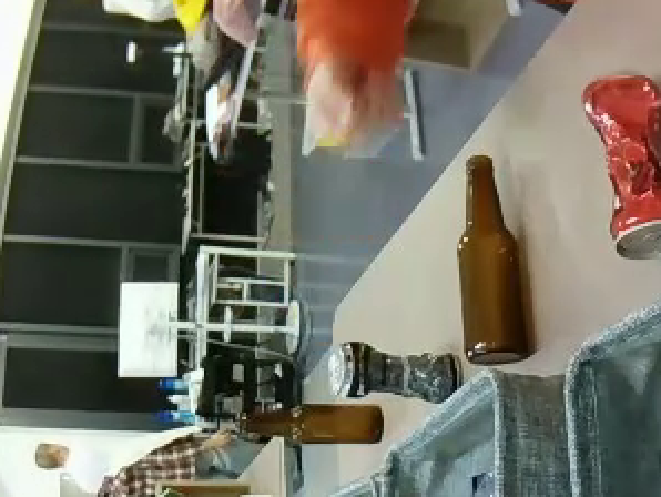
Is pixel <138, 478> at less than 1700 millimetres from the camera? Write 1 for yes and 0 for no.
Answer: 0
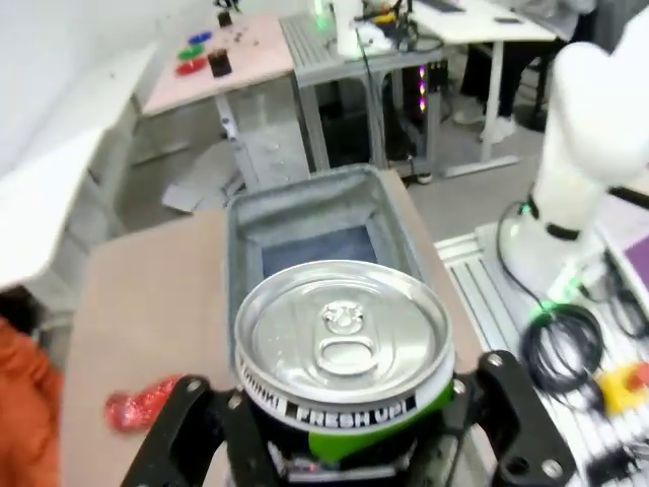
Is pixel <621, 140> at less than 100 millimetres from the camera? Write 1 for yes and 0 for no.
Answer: 0
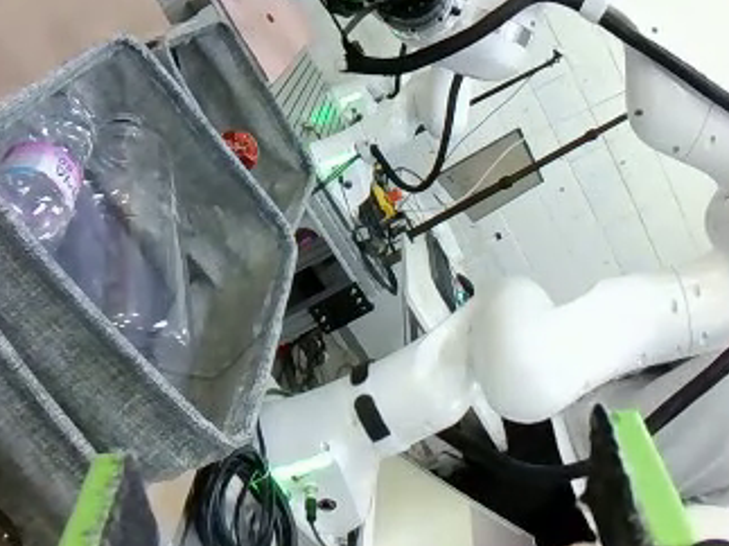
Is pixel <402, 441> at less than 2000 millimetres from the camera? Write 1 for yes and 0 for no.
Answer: 1
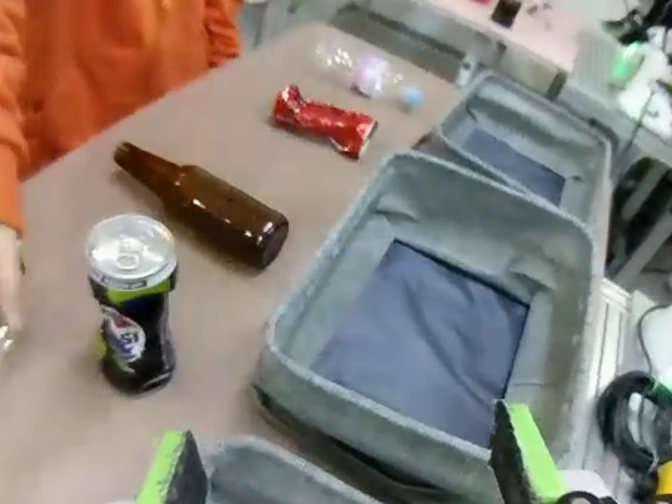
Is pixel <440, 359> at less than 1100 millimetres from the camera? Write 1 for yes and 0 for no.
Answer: 1
